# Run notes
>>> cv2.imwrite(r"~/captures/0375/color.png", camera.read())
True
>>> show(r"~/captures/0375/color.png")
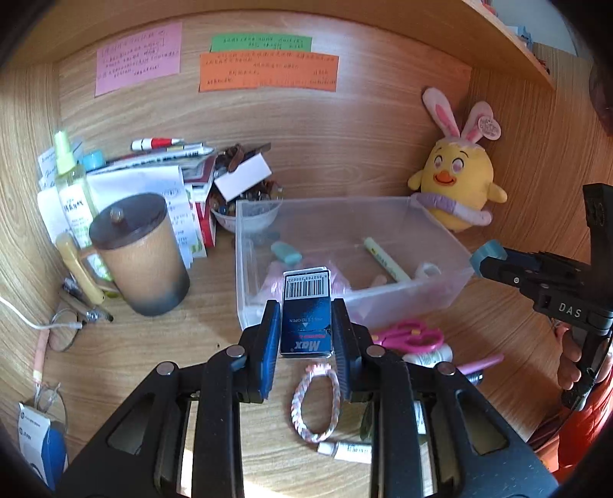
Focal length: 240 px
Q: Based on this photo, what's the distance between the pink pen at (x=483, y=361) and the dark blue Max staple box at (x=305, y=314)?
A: I'd say 240 mm.
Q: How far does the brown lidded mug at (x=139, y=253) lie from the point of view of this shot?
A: Its depth is about 180 mm.
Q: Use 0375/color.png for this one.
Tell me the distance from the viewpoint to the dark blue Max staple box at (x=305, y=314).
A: It's roughly 119 mm from the lens.
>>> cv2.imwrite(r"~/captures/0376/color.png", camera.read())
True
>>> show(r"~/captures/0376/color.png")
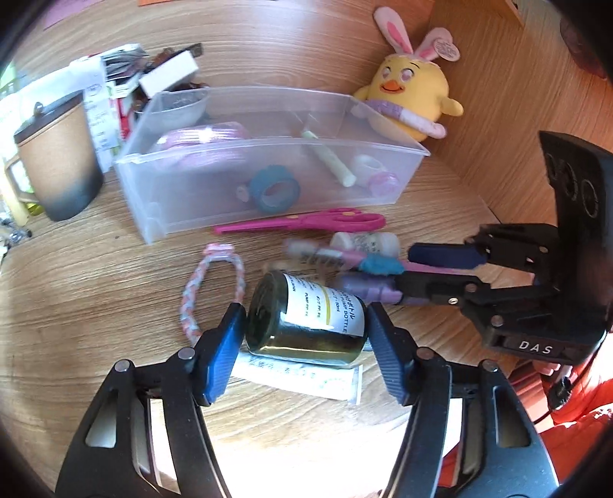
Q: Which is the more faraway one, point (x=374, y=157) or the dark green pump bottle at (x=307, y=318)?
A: Point (x=374, y=157) is the more distant one.
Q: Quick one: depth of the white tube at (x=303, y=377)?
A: That's 125 mm.
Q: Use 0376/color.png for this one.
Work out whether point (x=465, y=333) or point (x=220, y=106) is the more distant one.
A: Point (x=220, y=106).
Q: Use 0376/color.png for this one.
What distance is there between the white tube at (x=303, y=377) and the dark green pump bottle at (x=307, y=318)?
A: About 51 mm, straight-line.
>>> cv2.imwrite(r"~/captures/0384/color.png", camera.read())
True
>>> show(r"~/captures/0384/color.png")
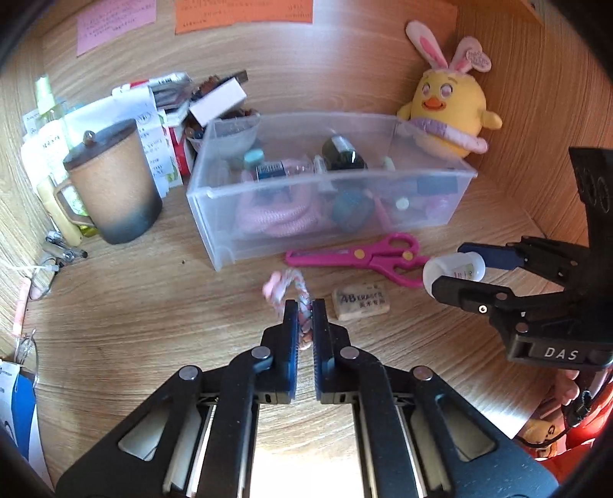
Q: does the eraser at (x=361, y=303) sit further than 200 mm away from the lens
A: no
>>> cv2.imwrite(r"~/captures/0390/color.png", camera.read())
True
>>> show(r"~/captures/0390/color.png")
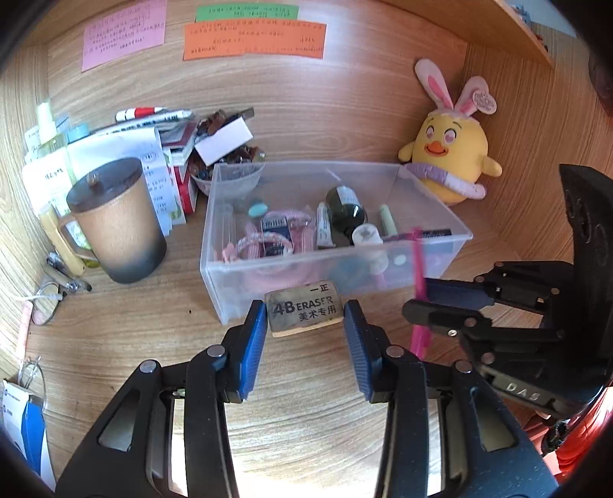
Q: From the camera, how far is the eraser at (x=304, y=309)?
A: The eraser at (x=304, y=309) sits about 121 mm away.
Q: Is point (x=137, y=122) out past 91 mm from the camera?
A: yes
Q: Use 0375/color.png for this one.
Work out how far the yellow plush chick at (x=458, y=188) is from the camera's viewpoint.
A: I'd say 340 mm.
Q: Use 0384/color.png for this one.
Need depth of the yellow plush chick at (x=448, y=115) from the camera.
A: Maybe 281 mm.
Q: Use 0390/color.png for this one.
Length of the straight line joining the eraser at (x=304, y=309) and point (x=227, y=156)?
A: roughly 252 mm
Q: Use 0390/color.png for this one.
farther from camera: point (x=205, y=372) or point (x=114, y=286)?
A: Point (x=114, y=286) is the more distant one.
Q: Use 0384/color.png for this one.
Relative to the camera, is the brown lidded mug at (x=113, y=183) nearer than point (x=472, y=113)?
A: yes
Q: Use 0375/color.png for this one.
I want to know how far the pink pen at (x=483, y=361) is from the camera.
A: 191 mm.
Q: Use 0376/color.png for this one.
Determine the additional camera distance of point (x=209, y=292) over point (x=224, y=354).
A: Point (x=209, y=292) sits 69 mm further back.
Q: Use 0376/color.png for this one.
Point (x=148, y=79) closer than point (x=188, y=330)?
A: no
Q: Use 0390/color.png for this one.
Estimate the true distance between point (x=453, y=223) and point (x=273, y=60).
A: About 342 mm, straight-line.
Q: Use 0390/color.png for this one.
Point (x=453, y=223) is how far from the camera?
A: 221 mm or so.
